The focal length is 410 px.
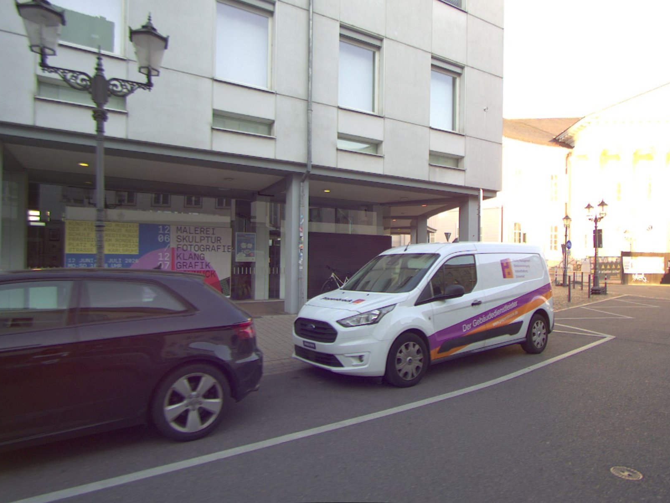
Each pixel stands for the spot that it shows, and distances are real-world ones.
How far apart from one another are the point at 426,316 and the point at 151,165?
26.2ft

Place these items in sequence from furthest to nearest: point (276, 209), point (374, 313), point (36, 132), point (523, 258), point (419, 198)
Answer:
1. point (276, 209)
2. point (419, 198)
3. point (36, 132)
4. point (523, 258)
5. point (374, 313)

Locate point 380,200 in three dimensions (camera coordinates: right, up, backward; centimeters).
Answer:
(171, 182, -1517)

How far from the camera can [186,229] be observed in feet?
39.3

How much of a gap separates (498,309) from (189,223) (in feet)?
29.7

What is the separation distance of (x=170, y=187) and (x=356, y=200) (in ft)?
21.2

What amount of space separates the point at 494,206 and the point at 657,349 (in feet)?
117

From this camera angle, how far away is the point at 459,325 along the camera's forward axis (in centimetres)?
552

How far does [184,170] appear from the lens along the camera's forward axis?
1076cm

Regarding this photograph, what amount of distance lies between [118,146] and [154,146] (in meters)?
0.68

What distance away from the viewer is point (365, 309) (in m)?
4.99

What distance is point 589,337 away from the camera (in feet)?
25.5

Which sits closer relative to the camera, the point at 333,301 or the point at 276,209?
the point at 333,301

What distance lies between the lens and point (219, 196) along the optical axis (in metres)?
15.0

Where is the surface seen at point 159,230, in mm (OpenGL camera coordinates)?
(-4900, 557, -11675)

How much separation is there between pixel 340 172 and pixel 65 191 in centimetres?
1007

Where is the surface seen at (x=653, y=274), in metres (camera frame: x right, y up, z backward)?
(26.43, -1.86, -33.44)

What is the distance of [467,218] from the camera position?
13783mm

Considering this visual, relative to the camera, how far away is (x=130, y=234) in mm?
11318

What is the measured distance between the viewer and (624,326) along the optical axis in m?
8.87

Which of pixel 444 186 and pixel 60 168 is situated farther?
pixel 444 186

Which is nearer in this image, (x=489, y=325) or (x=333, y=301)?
(x=333, y=301)

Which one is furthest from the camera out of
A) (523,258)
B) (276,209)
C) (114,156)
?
(276,209)
